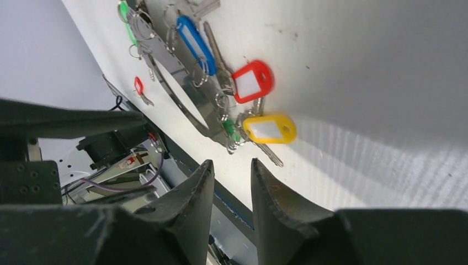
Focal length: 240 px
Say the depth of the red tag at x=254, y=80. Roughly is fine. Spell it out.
One hundred forty-nine millimetres.
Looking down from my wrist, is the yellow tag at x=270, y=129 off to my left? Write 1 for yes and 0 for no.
0
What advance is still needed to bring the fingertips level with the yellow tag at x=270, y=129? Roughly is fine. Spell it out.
Twenty-five millimetres.
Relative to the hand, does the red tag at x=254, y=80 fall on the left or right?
Right.
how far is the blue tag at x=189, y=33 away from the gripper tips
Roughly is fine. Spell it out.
Ninety-nine millimetres.
